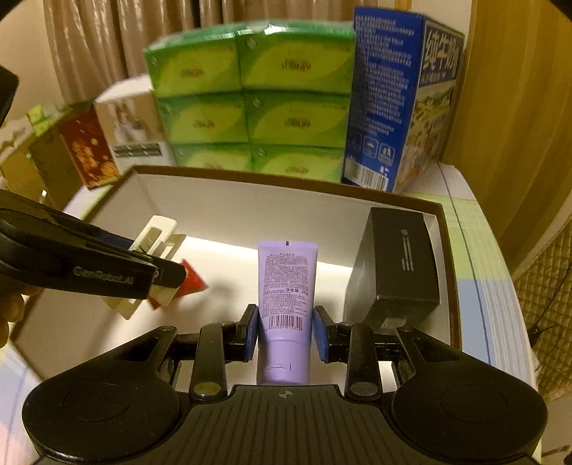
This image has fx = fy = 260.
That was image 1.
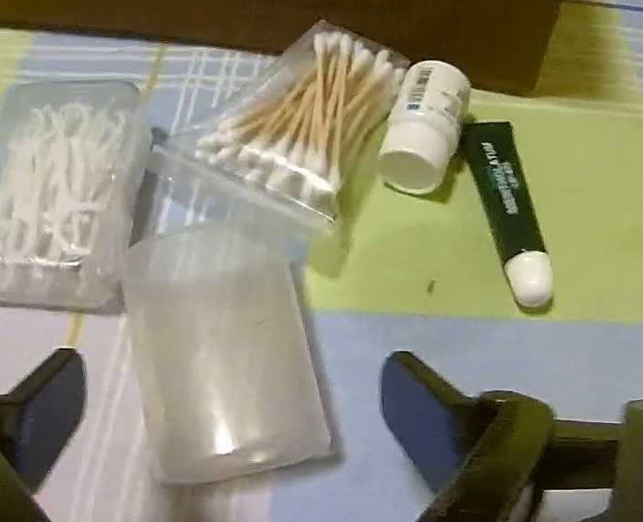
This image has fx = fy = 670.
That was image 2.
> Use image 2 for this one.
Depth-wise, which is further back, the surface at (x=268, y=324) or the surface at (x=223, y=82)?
surface at (x=223, y=82)
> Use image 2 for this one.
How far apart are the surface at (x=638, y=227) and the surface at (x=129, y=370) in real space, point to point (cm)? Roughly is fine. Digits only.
19
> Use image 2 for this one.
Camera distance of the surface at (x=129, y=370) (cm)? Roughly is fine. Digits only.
21
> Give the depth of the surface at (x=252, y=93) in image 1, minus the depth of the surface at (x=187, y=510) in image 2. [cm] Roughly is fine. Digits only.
10
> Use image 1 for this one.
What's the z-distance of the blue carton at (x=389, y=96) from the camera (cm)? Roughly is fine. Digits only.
27
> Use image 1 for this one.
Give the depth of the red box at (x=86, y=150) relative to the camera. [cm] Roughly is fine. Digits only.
36
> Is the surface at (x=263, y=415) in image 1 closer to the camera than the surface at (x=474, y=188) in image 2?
yes
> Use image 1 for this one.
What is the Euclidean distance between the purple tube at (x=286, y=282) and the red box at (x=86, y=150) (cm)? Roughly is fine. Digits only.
47
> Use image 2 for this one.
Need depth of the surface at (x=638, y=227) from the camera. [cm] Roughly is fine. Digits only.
24
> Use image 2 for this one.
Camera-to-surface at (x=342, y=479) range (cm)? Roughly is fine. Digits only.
20
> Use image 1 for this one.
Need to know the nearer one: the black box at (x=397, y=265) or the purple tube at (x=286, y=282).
purple tube
